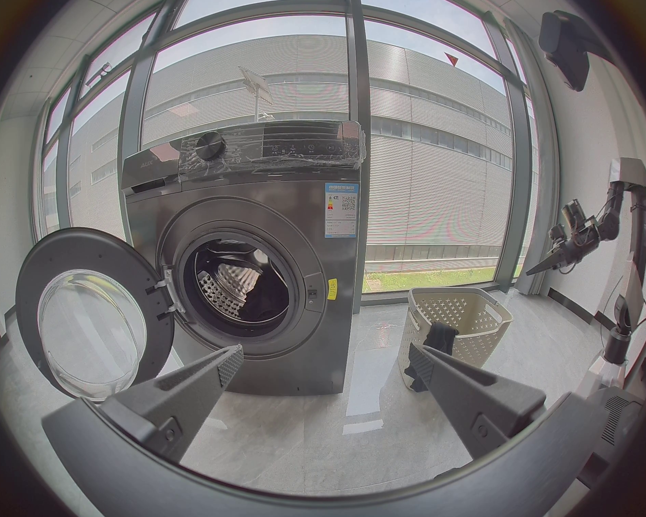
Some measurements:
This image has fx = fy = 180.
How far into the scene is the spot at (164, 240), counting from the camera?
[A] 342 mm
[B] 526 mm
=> [A] 342 mm
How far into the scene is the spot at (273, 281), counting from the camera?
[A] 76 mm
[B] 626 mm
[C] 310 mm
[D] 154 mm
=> [B] 626 mm
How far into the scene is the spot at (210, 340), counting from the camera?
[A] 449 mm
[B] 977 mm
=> [A] 449 mm
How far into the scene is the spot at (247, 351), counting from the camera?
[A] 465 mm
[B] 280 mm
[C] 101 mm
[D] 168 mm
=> [A] 465 mm
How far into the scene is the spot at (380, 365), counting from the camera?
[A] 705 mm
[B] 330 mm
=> [A] 705 mm
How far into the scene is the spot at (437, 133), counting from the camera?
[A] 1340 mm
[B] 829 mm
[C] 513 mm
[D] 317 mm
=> [B] 829 mm
